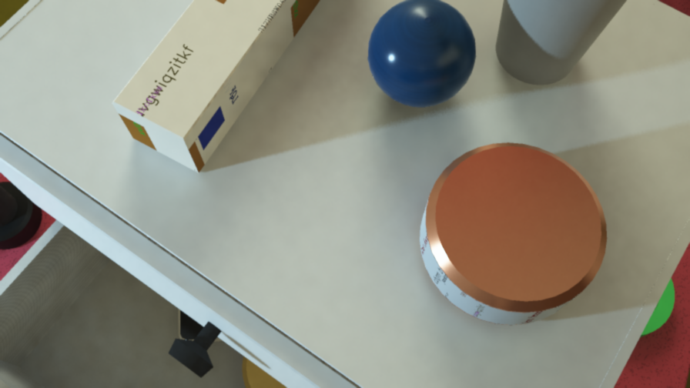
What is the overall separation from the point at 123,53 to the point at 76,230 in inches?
5.50

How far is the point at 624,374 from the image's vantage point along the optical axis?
75.1 cm

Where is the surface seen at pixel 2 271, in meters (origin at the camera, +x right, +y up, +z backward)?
(-0.392, -0.089, -0.792)

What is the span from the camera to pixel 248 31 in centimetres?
35.6

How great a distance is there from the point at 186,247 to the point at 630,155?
0.791ft

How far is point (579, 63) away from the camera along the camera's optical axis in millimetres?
396

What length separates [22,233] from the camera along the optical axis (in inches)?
30.85

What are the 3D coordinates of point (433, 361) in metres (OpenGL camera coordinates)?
(0.043, -0.080, -0.330)

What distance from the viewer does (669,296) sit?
0.760 meters

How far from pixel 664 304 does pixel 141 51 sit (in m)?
0.624

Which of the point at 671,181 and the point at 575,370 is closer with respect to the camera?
the point at 575,370

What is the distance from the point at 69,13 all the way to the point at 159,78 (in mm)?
106

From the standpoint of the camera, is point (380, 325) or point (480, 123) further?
point (480, 123)

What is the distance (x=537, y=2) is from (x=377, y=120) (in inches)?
4.11

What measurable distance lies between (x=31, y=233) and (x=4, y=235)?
0.033 meters

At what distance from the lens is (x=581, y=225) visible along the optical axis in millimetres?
320

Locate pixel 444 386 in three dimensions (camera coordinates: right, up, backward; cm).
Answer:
(4.7, -9.1, -32.6)

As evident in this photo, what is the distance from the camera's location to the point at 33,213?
0.790 m

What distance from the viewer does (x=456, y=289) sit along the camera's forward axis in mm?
317

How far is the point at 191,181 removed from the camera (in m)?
0.366
